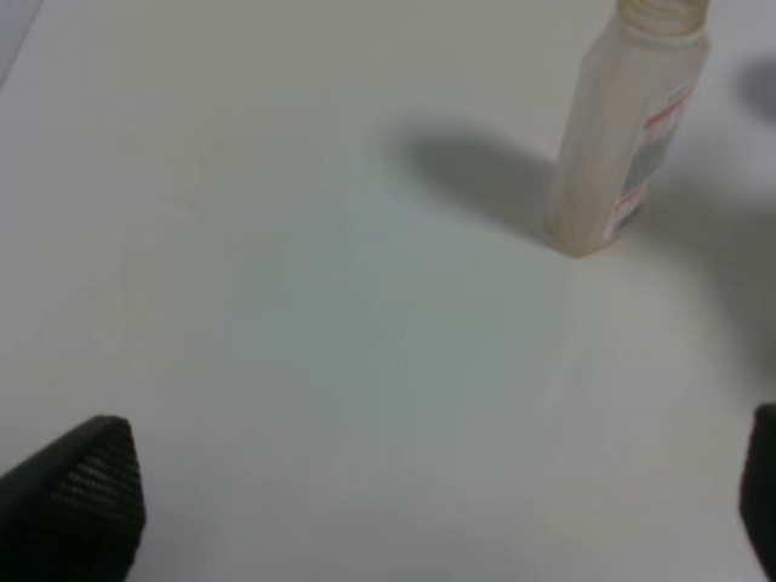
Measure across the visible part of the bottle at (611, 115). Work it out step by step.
Actual size ≈ 5.3 cm
Endpoints: (573, 98), (669, 141)
Size in pixels = sqrt((669 - 573)^2 + (141 - 98)^2) = 105 px
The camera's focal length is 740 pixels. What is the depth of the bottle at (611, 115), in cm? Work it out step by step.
Depth = focal length * actual size / size in pixels = 740 * 5.3 / 105 = 37.4 cm
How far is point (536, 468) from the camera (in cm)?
33.2
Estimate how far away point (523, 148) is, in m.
0.47
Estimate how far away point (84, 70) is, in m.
0.52
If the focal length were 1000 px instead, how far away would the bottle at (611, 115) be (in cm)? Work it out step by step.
Depth = focal length * actual size / size in pixels = 1000 * 5.3 / 105 = 50.5 cm
